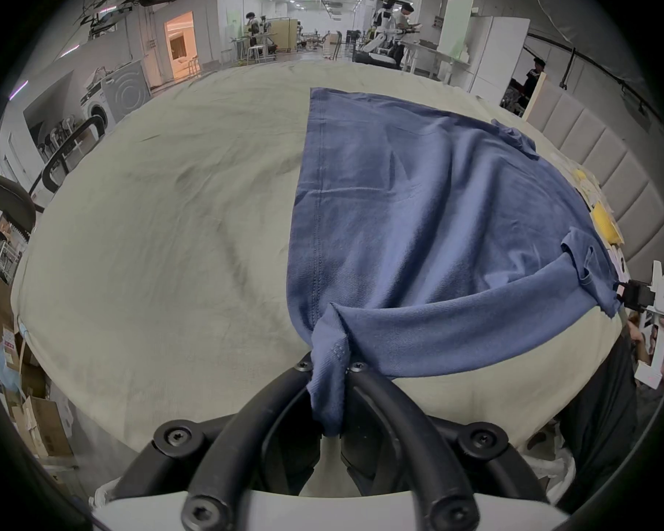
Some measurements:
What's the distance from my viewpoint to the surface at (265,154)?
It's roughly 0.189 m from the lens.
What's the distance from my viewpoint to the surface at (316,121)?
It's roughly 0.232 m from the lens.
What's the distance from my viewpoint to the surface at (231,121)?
It's roughly 0.235 m from the lens.
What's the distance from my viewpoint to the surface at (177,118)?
It's roughly 0.267 m from the lens.
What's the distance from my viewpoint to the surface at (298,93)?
It's roughly 0.303 m from the lens.
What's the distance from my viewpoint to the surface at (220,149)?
It's roughly 0.196 m from the lens.
